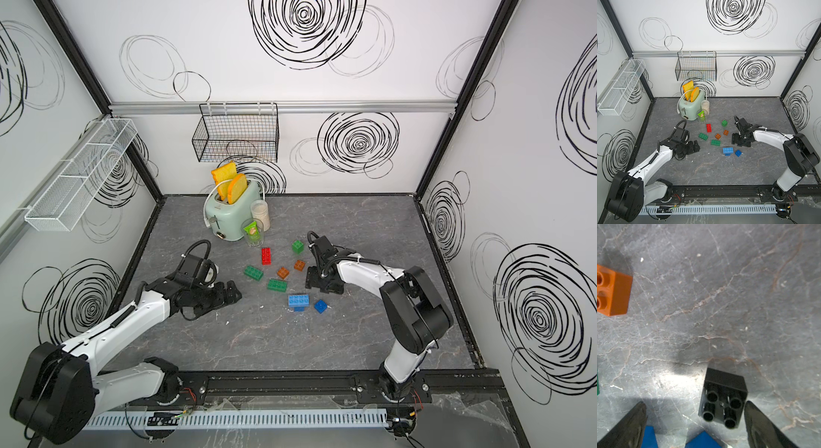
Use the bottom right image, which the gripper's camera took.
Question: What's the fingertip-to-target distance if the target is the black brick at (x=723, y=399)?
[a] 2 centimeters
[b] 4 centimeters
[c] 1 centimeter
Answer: [a] 2 centimeters

